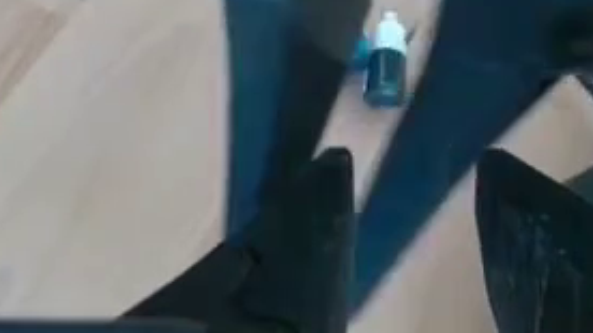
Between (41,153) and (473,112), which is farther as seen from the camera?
(41,153)

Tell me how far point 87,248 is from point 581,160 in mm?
234

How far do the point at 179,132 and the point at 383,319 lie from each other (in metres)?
0.111

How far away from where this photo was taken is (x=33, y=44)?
0.286m

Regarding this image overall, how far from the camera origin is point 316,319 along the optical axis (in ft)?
0.274

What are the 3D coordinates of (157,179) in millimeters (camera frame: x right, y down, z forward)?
(-54, 4, 281)

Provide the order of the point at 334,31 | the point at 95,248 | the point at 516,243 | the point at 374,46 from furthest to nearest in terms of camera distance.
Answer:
the point at 374,46, the point at 95,248, the point at 334,31, the point at 516,243

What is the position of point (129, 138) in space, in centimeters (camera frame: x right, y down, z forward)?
(-6.5, -1.2, 28.4)

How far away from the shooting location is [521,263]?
85mm

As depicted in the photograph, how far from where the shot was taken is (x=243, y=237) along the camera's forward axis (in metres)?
0.079

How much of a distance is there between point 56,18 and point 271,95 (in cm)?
18.8

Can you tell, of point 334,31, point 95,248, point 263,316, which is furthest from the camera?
point 95,248

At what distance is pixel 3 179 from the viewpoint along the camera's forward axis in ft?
0.870

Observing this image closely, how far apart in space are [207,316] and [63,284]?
211 millimetres

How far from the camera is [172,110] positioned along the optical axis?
293 millimetres

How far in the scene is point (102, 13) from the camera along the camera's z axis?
29.9cm

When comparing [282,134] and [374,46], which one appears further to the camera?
[374,46]

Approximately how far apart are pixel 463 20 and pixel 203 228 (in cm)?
17.4

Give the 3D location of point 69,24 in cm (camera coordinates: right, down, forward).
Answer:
(-9.4, -5.9, 29.4)

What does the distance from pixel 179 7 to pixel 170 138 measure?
0.063m

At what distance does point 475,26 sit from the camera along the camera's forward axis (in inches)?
4.96

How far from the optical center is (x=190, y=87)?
299 millimetres

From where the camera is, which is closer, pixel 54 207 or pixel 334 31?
pixel 334 31
